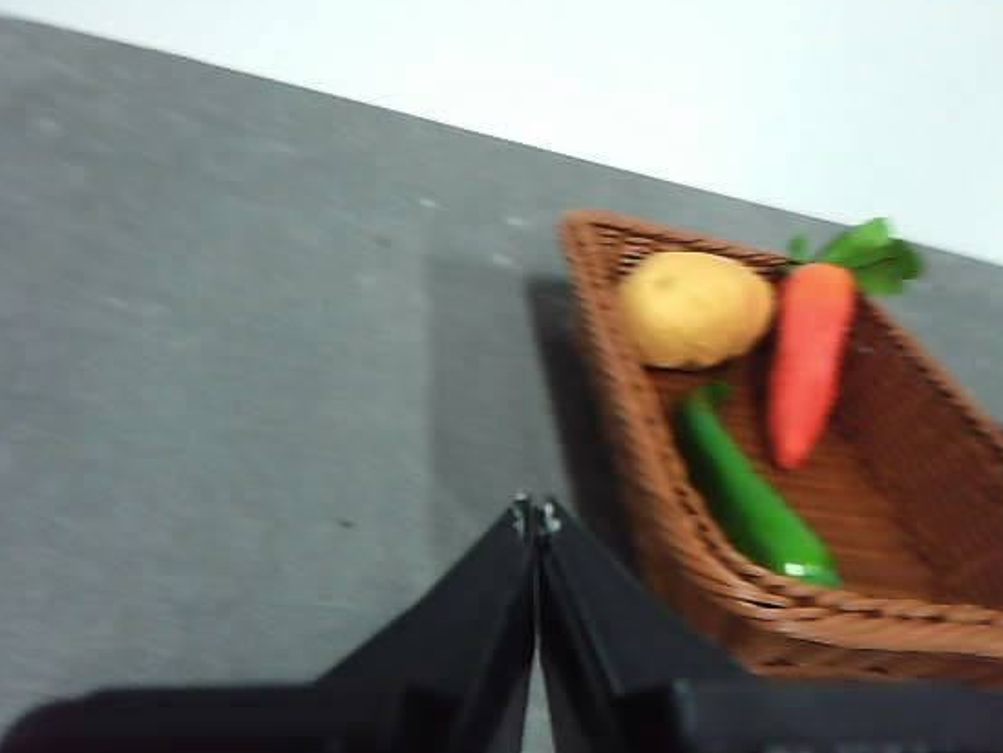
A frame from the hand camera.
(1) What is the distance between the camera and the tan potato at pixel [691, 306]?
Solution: 42 centimetres.
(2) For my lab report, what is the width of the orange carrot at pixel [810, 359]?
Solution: 3 centimetres.
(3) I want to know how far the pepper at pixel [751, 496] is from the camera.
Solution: 32 centimetres.
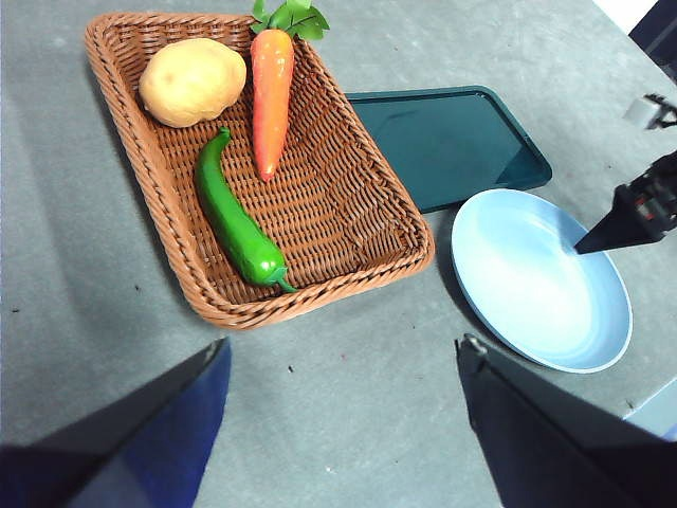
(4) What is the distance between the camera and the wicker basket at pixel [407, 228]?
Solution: 39 centimetres.
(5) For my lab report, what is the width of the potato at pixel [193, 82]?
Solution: 9 centimetres.
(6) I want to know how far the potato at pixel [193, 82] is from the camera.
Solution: 39 centimetres.
